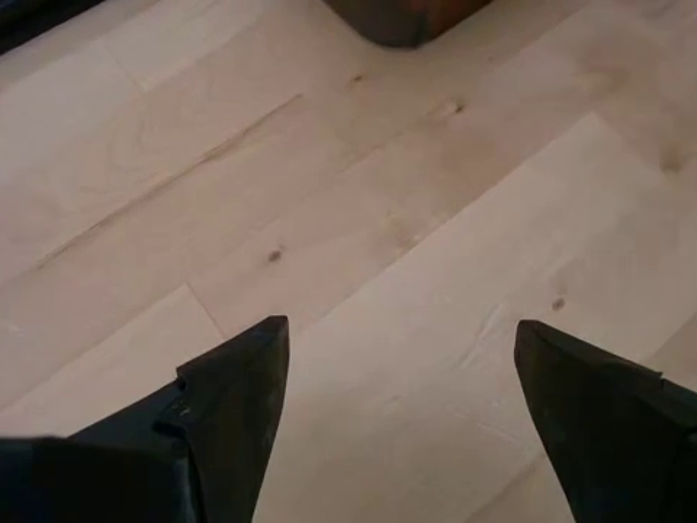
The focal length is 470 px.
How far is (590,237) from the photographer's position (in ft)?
0.664

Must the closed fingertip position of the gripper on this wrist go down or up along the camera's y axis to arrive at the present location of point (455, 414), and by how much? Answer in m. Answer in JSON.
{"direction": "down", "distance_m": 0.038}

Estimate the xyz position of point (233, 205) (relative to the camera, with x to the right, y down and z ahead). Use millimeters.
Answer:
(-52, -25, 213)

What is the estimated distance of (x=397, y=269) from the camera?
0.657 feet

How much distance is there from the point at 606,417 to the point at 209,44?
24.8 cm

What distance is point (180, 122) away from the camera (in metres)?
0.229

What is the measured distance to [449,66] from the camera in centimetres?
23.7

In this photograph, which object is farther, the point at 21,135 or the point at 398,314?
the point at 21,135

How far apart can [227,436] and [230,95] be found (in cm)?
20.0

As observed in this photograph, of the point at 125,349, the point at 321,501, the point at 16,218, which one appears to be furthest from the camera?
the point at 16,218

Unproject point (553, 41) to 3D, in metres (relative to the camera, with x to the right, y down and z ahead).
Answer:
(0.107, -0.114, 0.241)

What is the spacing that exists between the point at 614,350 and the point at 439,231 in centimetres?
8.6

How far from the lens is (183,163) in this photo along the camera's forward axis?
22.2 cm

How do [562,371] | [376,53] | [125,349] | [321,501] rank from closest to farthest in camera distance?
[562,371] → [321,501] → [125,349] → [376,53]

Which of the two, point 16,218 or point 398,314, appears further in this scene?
point 16,218

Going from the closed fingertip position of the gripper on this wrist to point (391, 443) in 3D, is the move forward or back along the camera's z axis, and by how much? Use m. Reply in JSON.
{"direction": "forward", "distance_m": 0.067}

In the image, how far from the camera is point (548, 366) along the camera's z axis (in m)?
0.090

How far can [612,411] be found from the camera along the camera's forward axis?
7.1 centimetres

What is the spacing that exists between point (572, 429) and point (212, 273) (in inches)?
6.19

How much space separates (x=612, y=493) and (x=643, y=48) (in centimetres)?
24.8

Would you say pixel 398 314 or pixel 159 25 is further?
pixel 159 25

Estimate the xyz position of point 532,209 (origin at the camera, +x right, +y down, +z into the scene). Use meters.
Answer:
(0.082, -0.023, 0.208)

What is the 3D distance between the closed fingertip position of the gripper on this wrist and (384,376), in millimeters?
80

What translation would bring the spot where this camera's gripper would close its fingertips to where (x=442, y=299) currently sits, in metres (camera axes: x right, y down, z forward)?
(0.026, -0.004, 0.086)

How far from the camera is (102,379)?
188 millimetres

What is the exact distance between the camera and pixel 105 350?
193 millimetres
